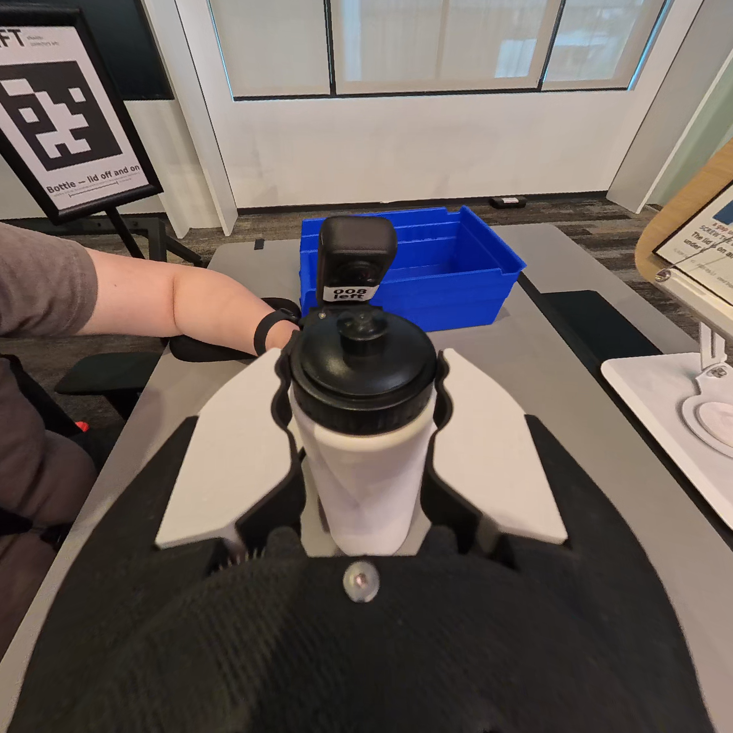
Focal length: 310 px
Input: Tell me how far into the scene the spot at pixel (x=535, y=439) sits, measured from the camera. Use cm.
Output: 8.2 cm.
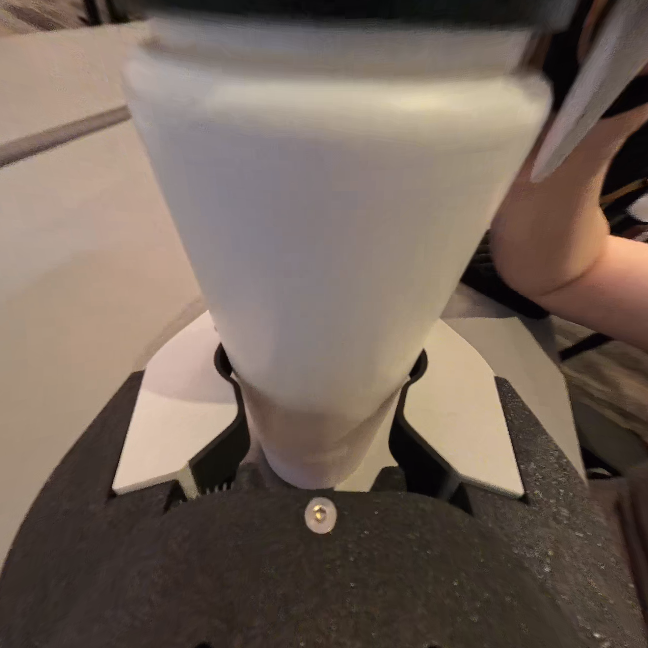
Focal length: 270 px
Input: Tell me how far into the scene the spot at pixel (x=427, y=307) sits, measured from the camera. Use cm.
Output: 6.2 cm.
